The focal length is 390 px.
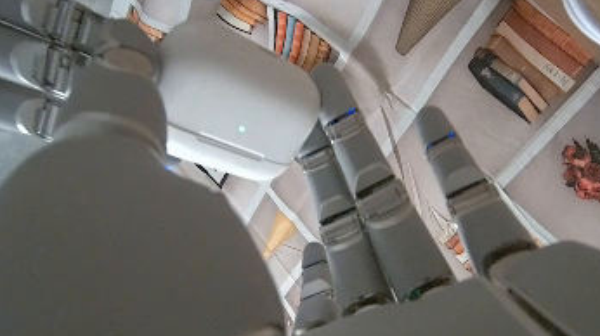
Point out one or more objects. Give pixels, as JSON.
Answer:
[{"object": "case", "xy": [231, 103]}]

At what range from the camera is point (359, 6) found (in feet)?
2.13

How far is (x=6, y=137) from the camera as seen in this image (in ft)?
3.52

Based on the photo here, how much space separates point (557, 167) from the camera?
1.747ft

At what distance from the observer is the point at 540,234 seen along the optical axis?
552 mm

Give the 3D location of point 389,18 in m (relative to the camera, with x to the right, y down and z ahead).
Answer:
(0.142, -0.214, 0.627)

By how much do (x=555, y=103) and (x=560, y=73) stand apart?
3.5 centimetres

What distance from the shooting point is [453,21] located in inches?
22.46

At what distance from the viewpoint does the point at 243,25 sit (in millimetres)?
762

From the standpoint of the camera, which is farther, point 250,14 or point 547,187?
point 250,14

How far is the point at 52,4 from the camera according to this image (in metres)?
0.16

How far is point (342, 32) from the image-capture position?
0.67 meters

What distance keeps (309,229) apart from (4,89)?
60.6cm

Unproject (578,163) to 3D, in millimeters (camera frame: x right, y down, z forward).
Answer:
(381, -4, 521)

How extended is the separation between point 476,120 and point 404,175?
13.4 centimetres

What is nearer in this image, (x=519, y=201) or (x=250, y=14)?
(x=519, y=201)

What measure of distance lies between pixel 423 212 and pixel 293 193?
24.6 cm
